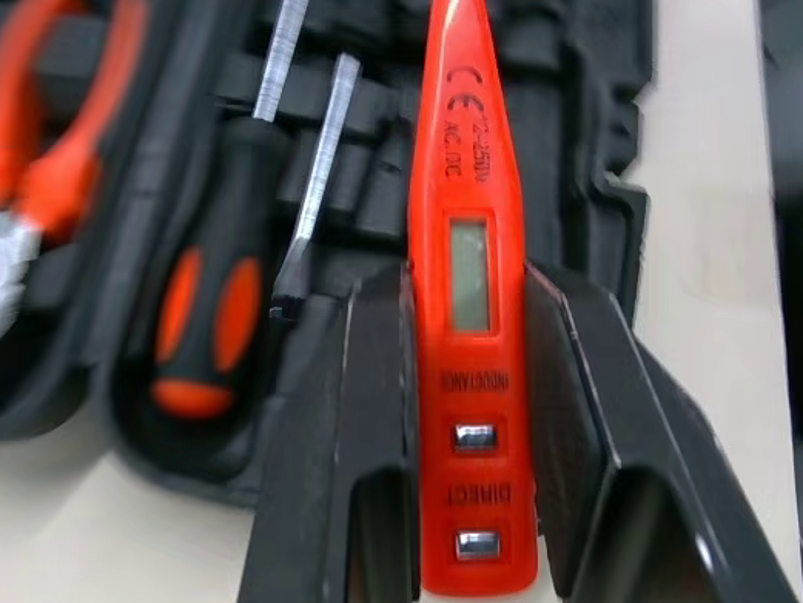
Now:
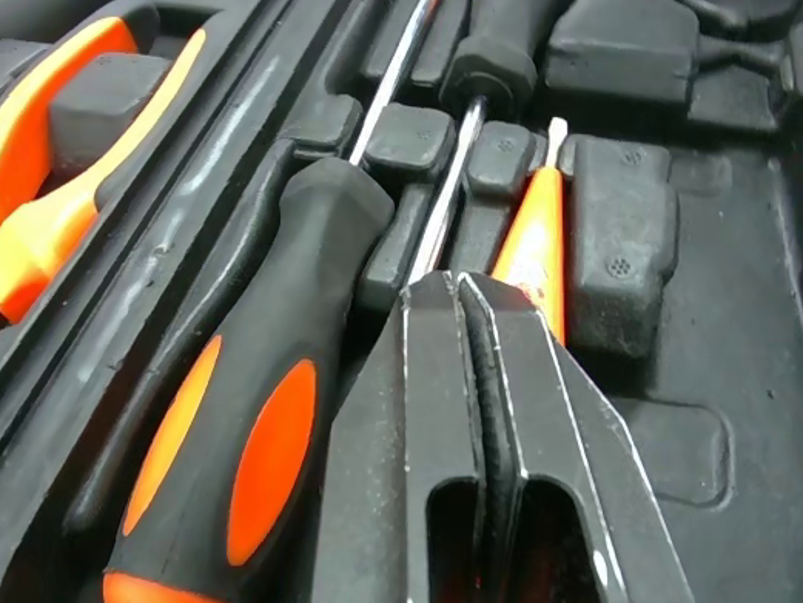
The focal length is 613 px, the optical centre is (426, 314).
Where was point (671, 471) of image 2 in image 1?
hidden
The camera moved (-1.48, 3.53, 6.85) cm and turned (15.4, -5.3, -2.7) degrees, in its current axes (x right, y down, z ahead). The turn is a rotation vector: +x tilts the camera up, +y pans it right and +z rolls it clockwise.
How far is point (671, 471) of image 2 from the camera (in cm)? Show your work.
Same point in image 1: hidden, so can't triangulate
Depth ≈ 10.5 cm
